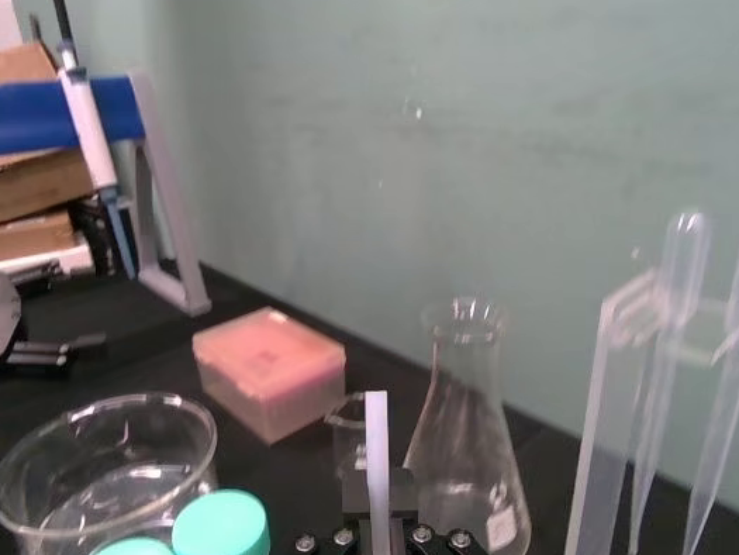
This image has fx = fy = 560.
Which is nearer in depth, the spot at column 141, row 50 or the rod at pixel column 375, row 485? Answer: The rod at pixel column 375, row 485
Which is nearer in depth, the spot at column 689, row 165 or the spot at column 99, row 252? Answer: The spot at column 689, row 165
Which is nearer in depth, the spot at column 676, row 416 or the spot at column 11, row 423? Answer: The spot at column 11, row 423
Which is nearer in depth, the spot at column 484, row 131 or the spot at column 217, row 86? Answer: The spot at column 484, row 131
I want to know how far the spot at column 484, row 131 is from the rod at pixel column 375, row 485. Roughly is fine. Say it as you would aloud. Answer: Twenty-five inches
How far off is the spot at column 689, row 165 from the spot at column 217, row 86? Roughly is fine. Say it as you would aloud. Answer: Thirty-seven inches
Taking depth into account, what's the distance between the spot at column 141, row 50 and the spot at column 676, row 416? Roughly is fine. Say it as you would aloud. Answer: Fifty-six inches
